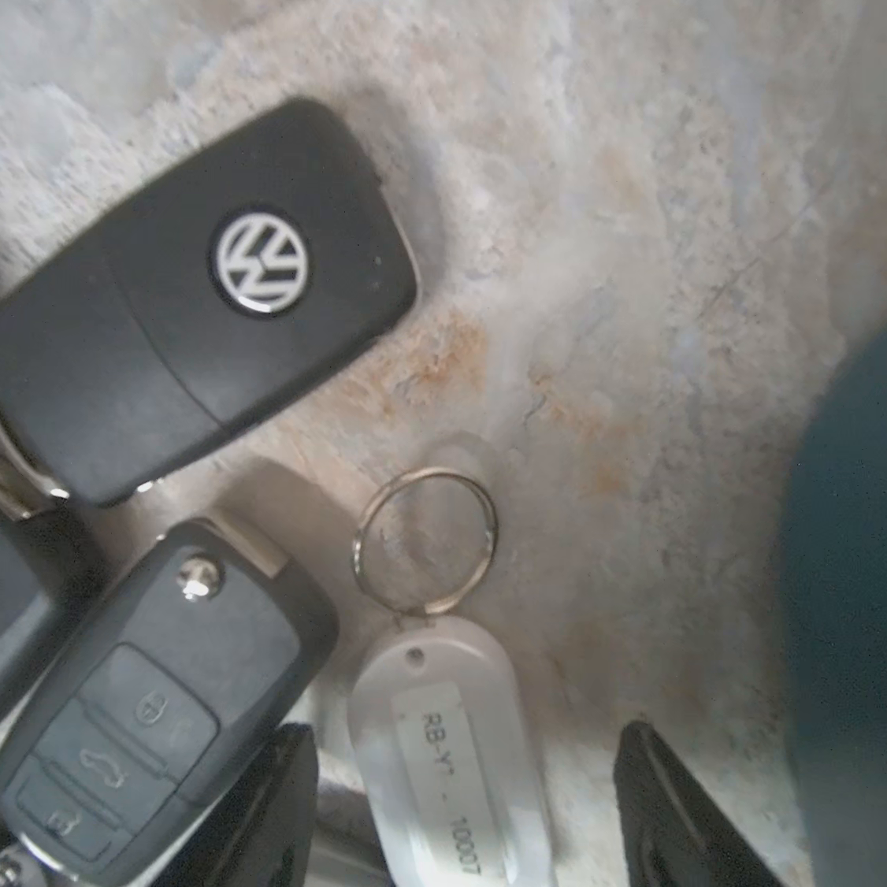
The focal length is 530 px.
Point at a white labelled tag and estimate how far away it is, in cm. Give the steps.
Position in the image: (449, 727)
Endpoints: (360, 777), (532, 742)
Apparent size = √((532 − 360)² + (777 − 742)²) = 176 px
Physical size ≈ 3.2 cm
Distance from the camera = focal length × physical size ÷ apparent size = 530 × 3.2 ÷ 176 = 9.6 cm
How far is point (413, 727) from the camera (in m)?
0.09
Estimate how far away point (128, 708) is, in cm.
8.3
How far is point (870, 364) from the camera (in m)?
0.09
